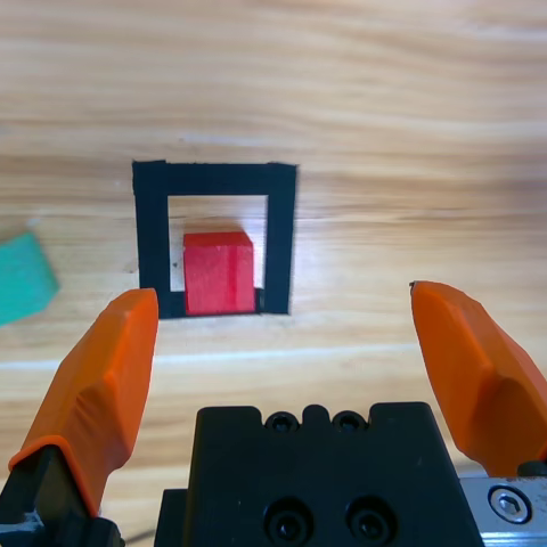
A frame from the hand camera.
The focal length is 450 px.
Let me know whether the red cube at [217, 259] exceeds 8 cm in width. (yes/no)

No.

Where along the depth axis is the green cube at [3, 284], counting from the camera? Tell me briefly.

23.8 cm.

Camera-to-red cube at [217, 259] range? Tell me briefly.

25.0 cm from the camera.

